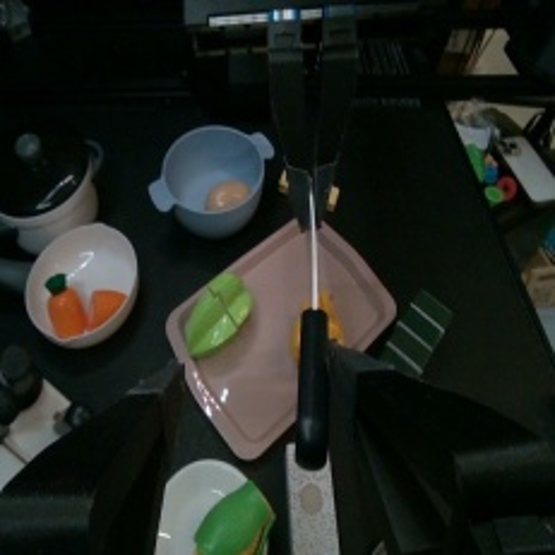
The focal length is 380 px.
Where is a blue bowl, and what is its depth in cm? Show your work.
Position in the image: (217, 174)
Endpoints: (189, 228), (234, 130)
Apparent size = sqrt((234 - 189)**2 + (228 - 130)**2) = 108 px
True size ~ 12.1 cm
Distance from the camera = focal length * true size / apparent size = 380 * 12.1 / 108 = 42.6 cm
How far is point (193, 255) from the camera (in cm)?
43.0
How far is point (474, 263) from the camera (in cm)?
42.7
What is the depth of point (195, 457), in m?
0.331
